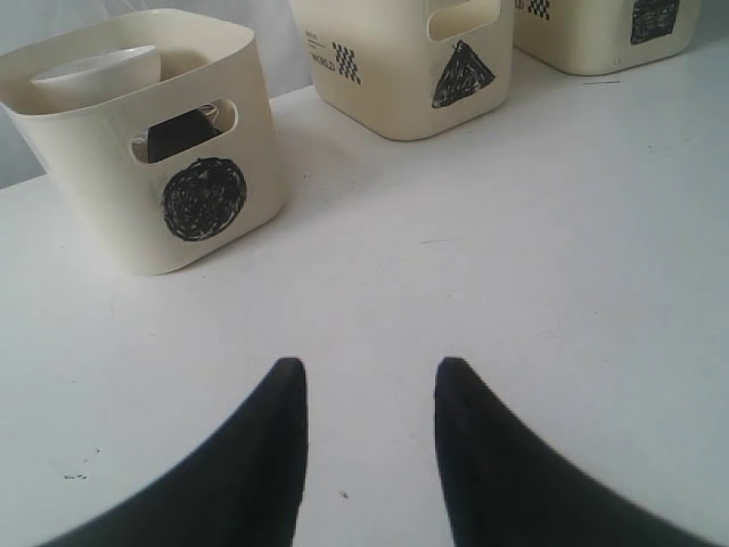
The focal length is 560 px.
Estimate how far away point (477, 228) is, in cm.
42.0
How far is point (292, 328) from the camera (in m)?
0.37
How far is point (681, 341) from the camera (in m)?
0.30
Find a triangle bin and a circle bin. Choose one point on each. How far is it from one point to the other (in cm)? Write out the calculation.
Triangle bin: at (387, 92), depth ≈ 51.9 cm
Circle bin: at (92, 194), depth ≈ 37.9 cm
Gap in the image plane ≈ 23.1 cm
Depth gap = 51.9 − 37.9 = 14.0 cm
Straight-line distance = √(gap in the image plane² + depth gap²) = √(23.1² + 14.0²) = 27.0 cm
